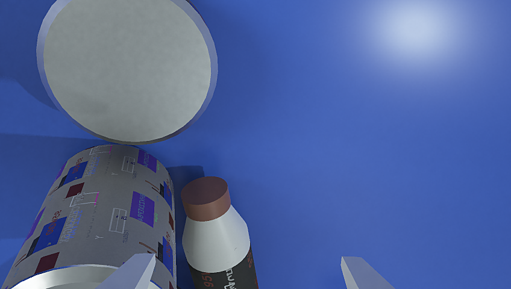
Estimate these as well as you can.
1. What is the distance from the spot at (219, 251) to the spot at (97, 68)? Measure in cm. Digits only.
12.9
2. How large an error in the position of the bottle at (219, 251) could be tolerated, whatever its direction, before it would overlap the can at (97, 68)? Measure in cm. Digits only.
4.3
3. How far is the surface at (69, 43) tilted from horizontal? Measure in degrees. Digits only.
0
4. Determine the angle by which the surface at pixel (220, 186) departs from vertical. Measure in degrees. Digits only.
0
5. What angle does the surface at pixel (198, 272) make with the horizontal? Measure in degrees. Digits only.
43
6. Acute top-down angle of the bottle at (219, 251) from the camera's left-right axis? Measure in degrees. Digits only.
83
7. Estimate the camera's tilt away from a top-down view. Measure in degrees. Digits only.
30
